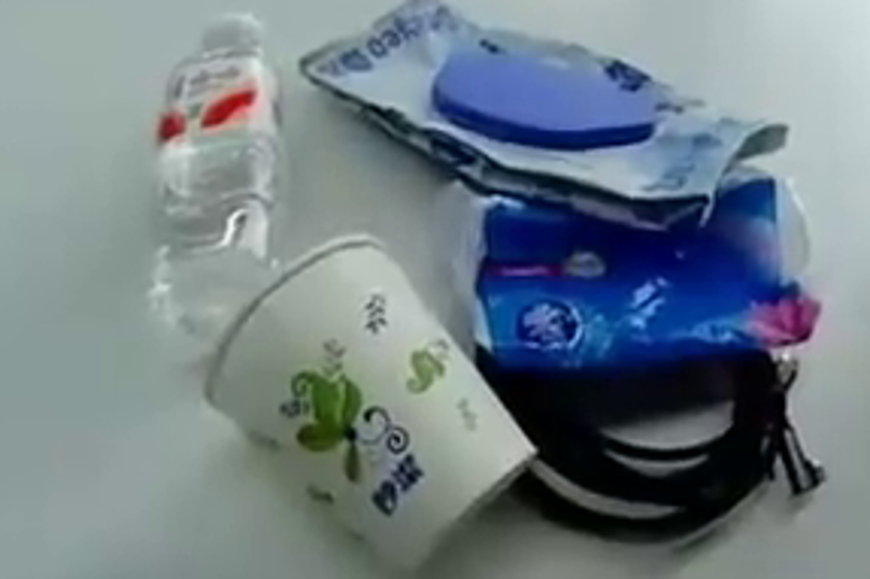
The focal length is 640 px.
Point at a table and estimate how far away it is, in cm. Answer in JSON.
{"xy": [792, 71], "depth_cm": 35.7}
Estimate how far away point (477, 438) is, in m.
0.17
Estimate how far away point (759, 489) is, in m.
0.22
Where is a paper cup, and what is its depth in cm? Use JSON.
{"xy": [365, 404], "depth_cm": 16.3}
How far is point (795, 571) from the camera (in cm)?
20.7
